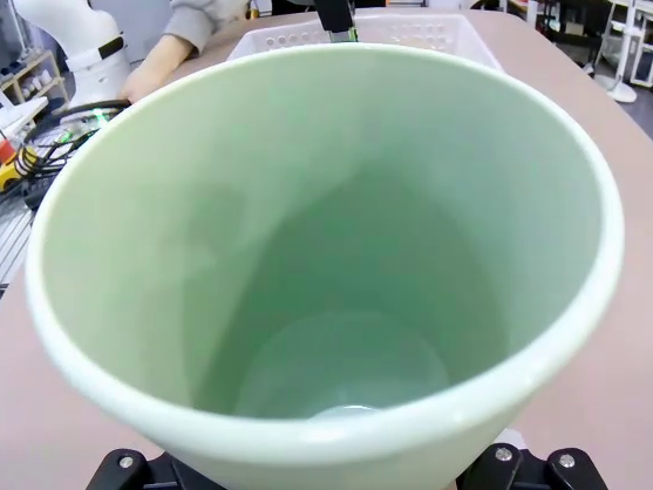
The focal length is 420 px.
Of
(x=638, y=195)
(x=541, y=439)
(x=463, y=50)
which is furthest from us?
(x=463, y=50)

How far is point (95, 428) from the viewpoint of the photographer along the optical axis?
0.633 feet

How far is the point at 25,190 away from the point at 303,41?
0.56 meters

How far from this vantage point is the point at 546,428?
0.17 metres

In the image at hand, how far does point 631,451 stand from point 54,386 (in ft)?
1.06

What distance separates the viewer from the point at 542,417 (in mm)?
174

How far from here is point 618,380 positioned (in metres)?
0.18

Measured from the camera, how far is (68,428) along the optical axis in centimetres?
19.3

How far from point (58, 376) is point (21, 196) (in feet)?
2.12

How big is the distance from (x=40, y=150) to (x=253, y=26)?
0.52 m

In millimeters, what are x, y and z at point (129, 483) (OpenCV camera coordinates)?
(-46, 54, 80)

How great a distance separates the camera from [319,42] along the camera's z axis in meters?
0.40

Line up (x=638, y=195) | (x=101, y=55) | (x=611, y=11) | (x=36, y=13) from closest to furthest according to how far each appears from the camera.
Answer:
(x=638, y=195) < (x=36, y=13) < (x=101, y=55) < (x=611, y=11)

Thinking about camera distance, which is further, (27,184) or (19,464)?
(27,184)

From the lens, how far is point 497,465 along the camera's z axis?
0.280 ft

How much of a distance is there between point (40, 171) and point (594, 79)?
3.13 metres

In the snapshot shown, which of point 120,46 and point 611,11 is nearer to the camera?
point 120,46

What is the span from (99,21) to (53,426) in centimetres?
66.9

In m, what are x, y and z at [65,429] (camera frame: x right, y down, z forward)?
(-0.150, 0.101, 0.192)

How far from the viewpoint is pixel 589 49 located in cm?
221.0

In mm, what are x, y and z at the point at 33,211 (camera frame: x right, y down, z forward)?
(-515, -66, 621)

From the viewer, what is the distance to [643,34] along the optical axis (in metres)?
2.04
